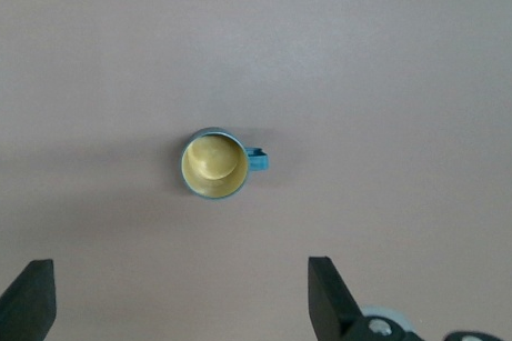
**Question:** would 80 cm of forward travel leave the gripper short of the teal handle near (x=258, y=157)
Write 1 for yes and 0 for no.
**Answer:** 0

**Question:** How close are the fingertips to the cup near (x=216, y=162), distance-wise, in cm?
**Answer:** 42.9

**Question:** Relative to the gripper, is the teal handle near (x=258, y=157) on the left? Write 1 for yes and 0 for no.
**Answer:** 0

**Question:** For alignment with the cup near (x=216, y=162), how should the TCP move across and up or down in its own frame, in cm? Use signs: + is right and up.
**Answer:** [2.2, -6.4]

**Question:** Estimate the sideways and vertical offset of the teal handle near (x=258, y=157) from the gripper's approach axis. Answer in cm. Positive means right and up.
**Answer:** [7.4, -4.4]

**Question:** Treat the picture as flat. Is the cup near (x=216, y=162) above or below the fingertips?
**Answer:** above

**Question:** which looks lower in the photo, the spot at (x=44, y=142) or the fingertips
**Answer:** the fingertips

